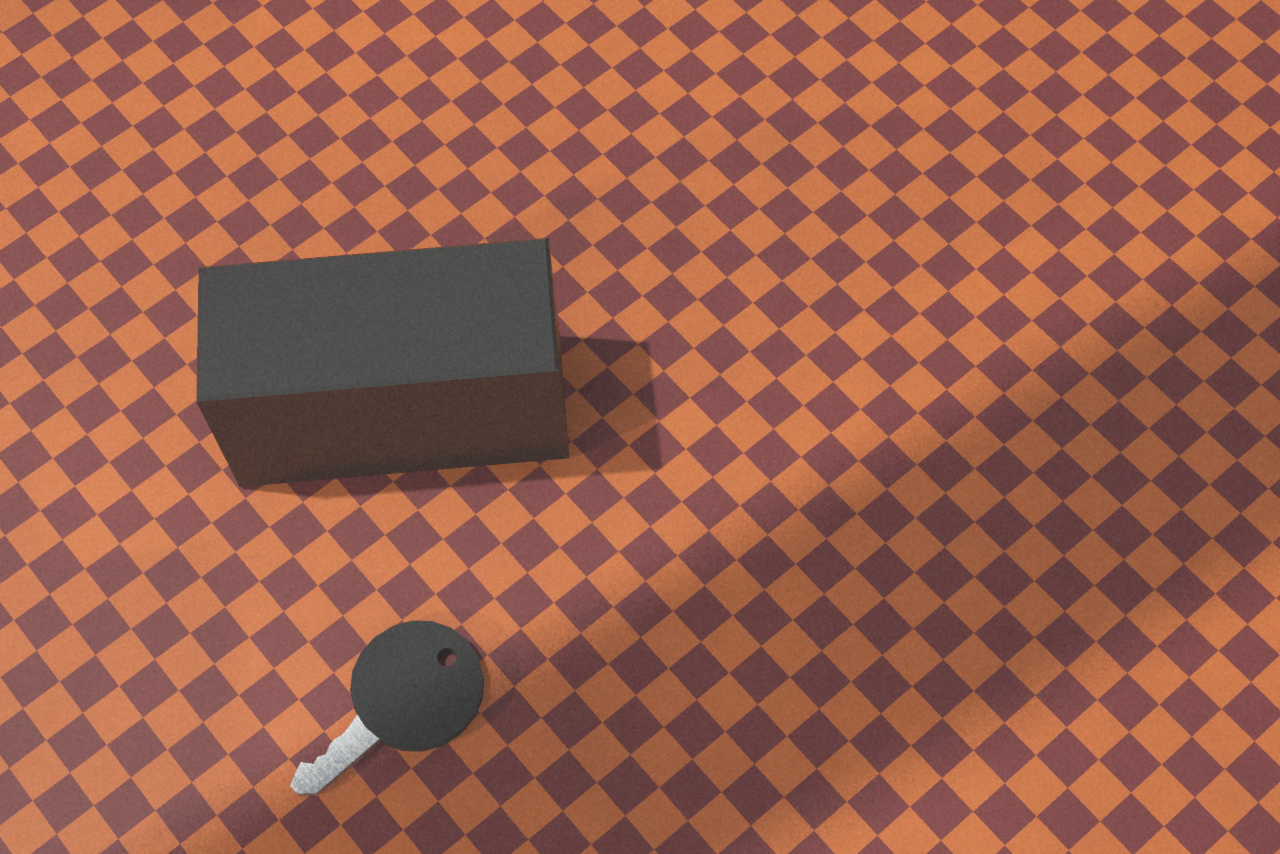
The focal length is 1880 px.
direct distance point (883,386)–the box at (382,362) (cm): 11
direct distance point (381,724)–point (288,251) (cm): 12
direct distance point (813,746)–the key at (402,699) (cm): 8
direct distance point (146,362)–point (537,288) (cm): 10
